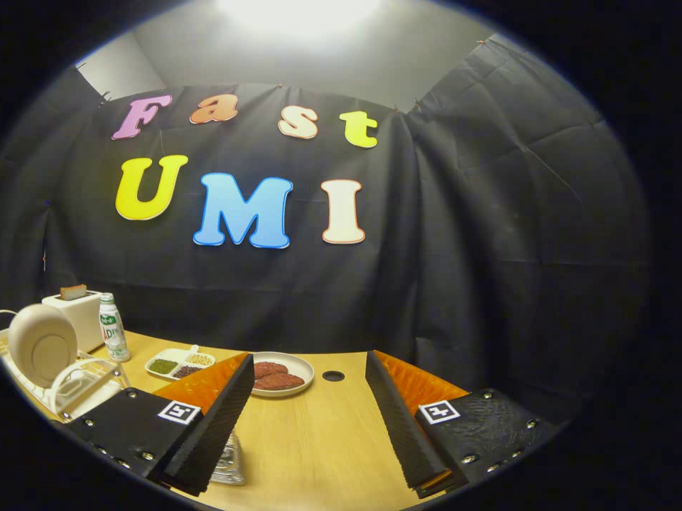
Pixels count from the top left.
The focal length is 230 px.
[INFO] nearer of the round dish located at (283,375) and the spot at (376,228): the round dish located at (283,375)
[INFO] distance from camera to the spot at (175,246): 668 millimetres
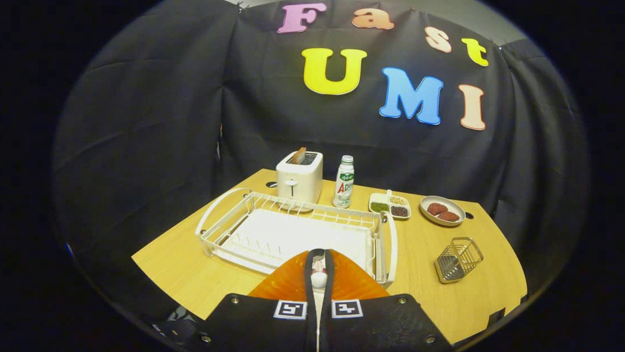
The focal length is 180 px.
[INFO] nearer of the spot at (275,95) and the orange plate located at (289,282): the orange plate located at (289,282)
[INFO] distance from camera to the spot at (321,200): 654 millimetres
